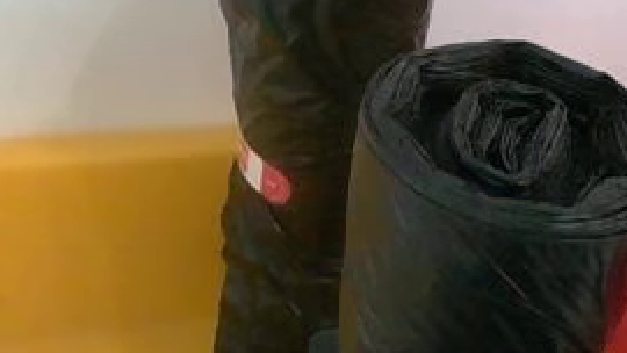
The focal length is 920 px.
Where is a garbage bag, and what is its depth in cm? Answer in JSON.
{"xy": [495, 272], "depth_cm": 11.3}
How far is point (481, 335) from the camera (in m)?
0.122
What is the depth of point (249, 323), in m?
0.245
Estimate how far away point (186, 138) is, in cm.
28.0
